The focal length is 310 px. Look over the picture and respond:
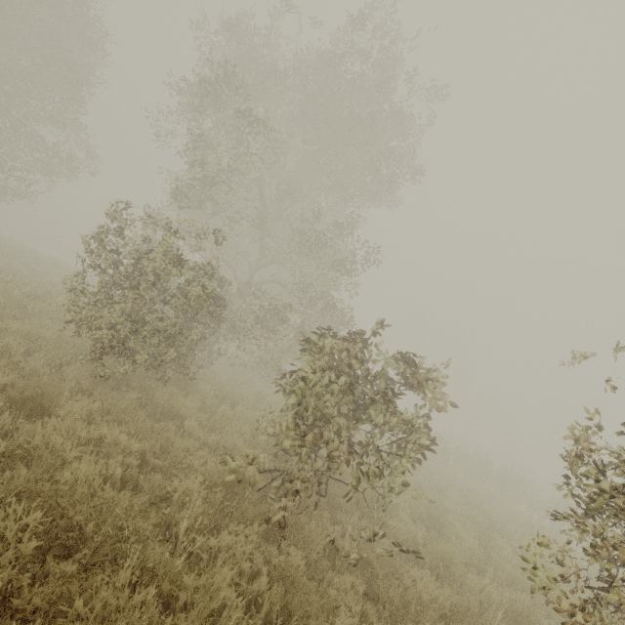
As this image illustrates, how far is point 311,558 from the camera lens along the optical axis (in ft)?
14.3

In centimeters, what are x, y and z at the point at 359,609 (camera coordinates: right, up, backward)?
(58, -364, -382)

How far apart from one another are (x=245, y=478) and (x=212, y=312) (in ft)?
14.6

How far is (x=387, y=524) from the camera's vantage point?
6918mm

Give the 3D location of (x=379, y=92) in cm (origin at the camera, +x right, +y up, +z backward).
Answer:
(285, 938, -1330)

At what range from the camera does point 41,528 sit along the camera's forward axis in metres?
2.63

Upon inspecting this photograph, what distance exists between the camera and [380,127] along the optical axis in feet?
45.2

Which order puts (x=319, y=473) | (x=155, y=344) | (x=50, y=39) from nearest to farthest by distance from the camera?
(x=319, y=473) < (x=155, y=344) < (x=50, y=39)

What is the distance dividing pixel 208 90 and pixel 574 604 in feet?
46.5

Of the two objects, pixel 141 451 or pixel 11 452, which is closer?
pixel 11 452

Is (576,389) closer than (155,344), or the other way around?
(155,344)

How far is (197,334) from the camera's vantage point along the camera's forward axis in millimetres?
8820

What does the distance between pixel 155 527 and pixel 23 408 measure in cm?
260

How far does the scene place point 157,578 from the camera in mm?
3062

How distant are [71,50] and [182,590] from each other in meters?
25.4

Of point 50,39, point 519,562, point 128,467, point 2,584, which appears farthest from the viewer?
point 50,39

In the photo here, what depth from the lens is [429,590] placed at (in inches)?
179

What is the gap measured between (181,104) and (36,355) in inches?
422

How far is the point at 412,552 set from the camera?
4.61 meters

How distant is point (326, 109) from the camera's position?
1535cm

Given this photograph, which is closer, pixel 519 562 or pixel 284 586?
pixel 284 586

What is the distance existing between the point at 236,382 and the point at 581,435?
1209cm

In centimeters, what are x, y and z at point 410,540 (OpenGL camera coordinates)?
(192, -445, -610)
